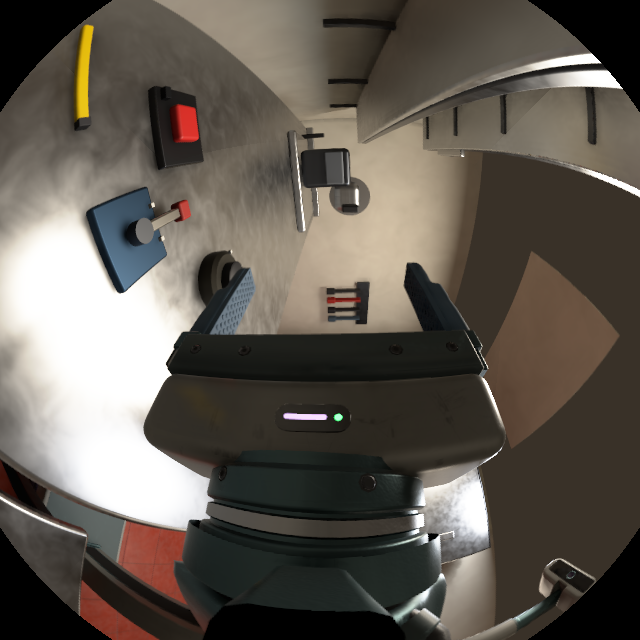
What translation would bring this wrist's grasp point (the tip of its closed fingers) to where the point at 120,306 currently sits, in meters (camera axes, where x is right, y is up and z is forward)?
(-0.218, -0.018, 0.019)

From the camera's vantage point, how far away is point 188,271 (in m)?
0.309

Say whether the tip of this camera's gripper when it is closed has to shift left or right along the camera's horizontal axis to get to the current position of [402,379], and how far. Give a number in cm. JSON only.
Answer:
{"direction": "right", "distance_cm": 1.9}

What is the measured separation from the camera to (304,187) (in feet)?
3.936

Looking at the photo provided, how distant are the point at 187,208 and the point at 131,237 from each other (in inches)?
3.83

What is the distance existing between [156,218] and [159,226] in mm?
10

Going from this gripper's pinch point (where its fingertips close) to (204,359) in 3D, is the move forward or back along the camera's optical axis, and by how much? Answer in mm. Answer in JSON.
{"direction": "back", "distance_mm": 88}

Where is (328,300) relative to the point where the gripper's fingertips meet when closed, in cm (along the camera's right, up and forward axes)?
(11.2, 23.8, 301.3)

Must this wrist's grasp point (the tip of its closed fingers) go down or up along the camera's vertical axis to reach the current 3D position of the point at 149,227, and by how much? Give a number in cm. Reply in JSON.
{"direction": "up", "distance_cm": 6.5}

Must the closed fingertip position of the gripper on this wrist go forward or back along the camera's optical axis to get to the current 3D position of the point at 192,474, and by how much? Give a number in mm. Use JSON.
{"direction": "forward", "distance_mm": 104}

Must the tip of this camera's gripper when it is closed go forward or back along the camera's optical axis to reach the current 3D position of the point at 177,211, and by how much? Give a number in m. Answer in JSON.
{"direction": "forward", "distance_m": 0.064}

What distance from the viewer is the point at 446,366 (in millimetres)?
63

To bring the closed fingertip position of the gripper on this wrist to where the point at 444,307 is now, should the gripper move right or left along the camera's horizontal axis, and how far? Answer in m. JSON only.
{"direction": "right", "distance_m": 0.058}

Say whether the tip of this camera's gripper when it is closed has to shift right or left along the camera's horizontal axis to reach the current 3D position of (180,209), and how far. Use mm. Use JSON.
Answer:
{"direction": "left", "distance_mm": 180}

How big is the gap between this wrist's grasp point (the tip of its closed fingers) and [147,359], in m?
0.235

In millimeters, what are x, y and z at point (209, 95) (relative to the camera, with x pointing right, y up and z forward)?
(-214, 435, 253)

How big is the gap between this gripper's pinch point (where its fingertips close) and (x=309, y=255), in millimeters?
2862

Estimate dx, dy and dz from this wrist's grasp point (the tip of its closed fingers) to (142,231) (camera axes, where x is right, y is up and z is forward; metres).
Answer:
(-0.186, 0.058, 0.011)

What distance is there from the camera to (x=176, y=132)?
0.622 feet
